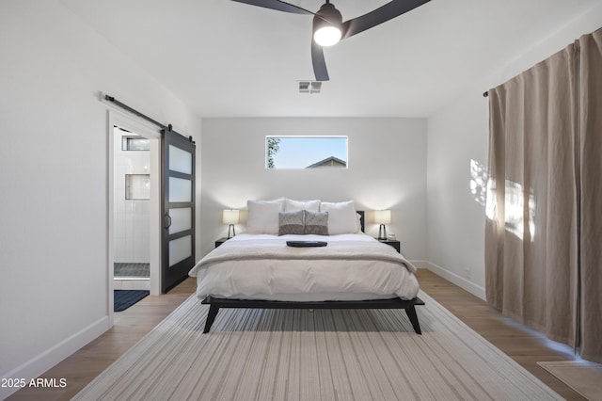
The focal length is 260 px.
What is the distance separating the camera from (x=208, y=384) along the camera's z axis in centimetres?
161

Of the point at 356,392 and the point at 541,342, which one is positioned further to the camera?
the point at 541,342

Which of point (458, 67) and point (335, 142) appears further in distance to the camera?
point (335, 142)

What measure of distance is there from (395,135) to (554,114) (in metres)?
2.51

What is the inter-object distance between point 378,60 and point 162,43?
6.62 ft

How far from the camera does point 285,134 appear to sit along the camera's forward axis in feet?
14.6

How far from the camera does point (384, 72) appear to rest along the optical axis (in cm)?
287

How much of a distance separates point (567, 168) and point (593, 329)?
1108 mm

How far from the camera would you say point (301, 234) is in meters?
3.54

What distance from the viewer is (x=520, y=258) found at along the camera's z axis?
7.83 ft

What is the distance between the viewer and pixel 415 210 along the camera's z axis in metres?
4.45

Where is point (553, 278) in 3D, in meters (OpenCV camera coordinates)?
(1.92, 0.59, 2.01)

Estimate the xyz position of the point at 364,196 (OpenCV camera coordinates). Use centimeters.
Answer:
(107, -7, 445)

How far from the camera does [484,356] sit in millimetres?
1896

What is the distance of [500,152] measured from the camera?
270cm

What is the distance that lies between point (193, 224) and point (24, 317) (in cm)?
253

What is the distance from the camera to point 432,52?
247 centimetres

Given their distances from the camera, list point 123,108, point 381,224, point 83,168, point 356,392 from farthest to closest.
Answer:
point 381,224, point 123,108, point 83,168, point 356,392

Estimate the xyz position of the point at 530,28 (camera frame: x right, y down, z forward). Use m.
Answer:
(1.87, -1.40, 2.15)

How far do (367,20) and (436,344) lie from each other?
93.2 inches

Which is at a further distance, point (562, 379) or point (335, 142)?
point (335, 142)

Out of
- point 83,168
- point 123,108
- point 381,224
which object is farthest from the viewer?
point 381,224

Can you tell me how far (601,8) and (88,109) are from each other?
12.7 ft
